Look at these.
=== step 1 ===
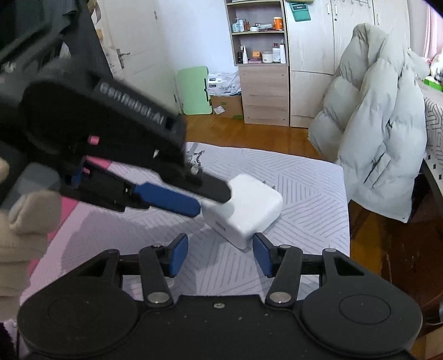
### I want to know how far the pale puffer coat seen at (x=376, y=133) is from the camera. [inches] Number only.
17.2

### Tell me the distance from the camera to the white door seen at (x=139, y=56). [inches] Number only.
62.2

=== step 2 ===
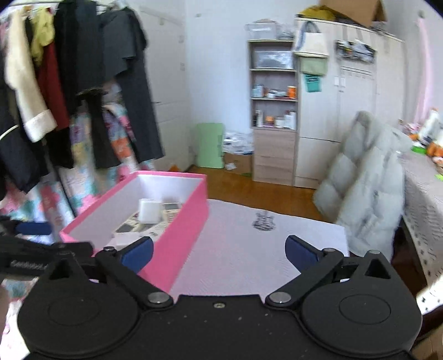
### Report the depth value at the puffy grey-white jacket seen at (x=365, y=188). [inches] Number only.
26.5

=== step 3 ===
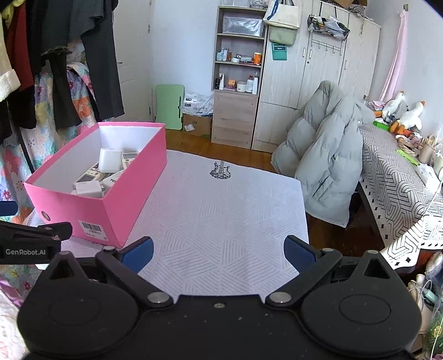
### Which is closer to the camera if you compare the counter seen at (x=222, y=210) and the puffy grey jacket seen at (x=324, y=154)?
counter

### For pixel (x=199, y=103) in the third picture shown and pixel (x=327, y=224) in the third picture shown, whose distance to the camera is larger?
pixel (x=199, y=103) in the third picture shown

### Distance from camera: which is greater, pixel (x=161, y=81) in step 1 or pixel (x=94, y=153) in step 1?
pixel (x=161, y=81) in step 1

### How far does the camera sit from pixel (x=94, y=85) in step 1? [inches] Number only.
2.5

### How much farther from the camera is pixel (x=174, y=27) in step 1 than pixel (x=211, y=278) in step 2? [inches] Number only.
53.6

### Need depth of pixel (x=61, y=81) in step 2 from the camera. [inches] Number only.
23.4

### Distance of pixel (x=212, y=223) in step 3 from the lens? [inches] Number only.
15.1

